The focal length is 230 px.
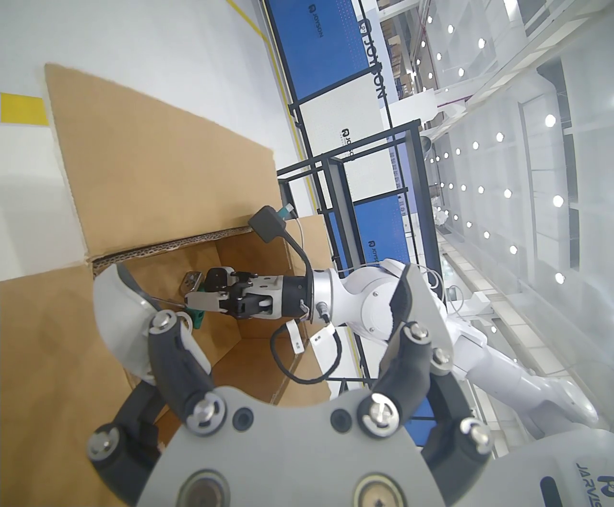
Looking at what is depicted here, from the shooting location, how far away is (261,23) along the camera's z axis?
2.51 metres

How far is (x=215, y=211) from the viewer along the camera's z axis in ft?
0.72

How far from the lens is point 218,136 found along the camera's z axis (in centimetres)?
22.3

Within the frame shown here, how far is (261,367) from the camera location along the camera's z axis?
0.38m

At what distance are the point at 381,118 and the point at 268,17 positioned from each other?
189.1 centimetres

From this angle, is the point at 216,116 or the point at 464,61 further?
the point at 464,61

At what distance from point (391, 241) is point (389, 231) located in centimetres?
14.4

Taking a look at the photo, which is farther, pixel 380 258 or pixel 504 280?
pixel 504 280

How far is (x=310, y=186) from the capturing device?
316.7 centimetres

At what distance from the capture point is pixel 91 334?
13.1 cm

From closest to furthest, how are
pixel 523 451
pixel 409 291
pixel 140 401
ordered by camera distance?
1. pixel 140 401
2. pixel 409 291
3. pixel 523 451

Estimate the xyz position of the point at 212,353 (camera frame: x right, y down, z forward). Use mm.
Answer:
(-144, 171, 407)

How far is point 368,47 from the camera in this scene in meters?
2.38

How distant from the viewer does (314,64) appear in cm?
263.2

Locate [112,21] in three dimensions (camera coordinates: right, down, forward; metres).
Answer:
(-0.840, -1.090, 0.928)

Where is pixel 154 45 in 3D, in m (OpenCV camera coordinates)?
(-0.749, -1.141, 1.140)

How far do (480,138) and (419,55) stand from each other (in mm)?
2156

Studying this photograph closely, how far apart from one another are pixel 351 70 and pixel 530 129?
3.79 metres

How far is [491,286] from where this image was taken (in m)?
4.93

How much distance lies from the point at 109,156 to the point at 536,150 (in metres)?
5.97

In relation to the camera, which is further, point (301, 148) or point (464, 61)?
point (464, 61)

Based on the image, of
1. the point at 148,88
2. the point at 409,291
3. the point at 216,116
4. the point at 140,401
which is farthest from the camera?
the point at 216,116

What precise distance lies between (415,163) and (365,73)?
2411mm
